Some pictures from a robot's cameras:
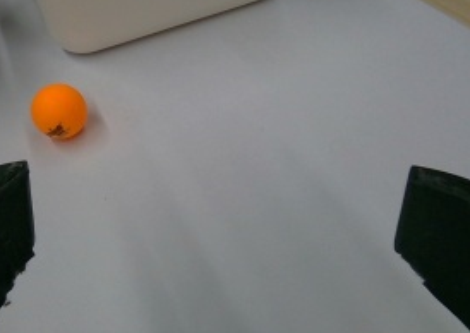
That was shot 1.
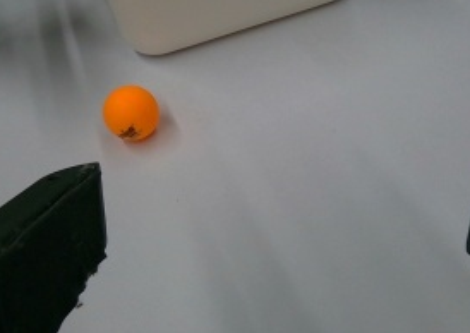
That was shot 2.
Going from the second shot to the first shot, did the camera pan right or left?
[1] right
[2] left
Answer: 1
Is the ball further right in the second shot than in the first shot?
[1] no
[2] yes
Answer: 2
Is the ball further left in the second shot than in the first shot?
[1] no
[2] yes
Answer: 1
